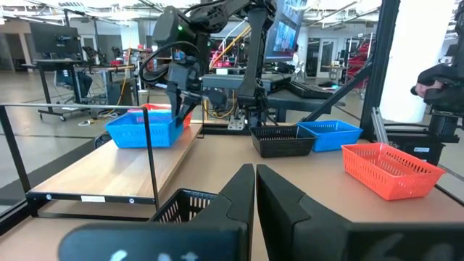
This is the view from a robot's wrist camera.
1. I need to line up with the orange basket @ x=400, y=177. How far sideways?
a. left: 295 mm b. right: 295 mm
b
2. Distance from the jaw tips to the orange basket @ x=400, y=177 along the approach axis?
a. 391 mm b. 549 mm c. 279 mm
c
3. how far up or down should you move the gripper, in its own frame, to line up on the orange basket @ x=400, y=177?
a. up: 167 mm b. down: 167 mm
b
